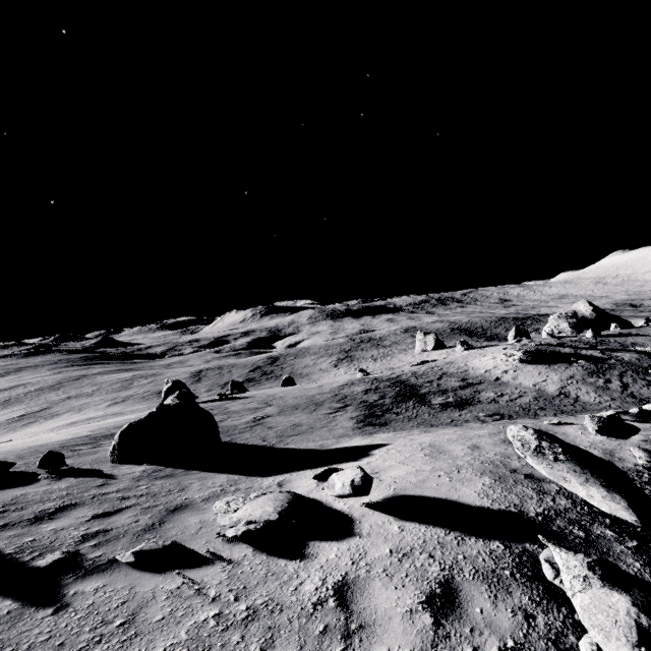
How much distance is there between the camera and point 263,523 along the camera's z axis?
5094mm

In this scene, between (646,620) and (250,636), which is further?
(250,636)

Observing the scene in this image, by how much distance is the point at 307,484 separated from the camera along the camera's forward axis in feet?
23.5

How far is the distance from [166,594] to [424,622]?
2.82 metres

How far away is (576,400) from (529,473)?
18035 mm

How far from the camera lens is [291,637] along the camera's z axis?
3.05 meters

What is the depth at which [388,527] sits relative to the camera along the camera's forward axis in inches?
190

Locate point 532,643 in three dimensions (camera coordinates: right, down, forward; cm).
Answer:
(174, 267, 273)

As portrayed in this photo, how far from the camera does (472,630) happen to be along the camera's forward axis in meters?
2.92

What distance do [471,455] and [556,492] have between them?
8.06 feet

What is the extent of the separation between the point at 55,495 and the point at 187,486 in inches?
102

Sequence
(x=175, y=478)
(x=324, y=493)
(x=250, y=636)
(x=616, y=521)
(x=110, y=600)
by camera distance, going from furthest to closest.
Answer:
(x=175, y=478), (x=324, y=493), (x=616, y=521), (x=110, y=600), (x=250, y=636)

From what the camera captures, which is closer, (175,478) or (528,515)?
(528,515)

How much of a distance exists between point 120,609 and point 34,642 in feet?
2.25

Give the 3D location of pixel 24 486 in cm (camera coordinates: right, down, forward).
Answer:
(-699, 375, 757)

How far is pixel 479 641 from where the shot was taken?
9.20 ft

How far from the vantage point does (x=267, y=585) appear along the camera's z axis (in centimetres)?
384

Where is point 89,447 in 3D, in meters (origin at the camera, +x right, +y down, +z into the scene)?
(-9.57, 4.92, 13.17)

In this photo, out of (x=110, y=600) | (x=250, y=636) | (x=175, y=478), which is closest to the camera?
(x=250, y=636)

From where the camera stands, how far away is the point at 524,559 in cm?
379

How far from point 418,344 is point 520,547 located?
69014 millimetres

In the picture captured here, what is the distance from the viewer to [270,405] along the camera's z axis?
20953 mm

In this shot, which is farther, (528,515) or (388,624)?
(528,515)
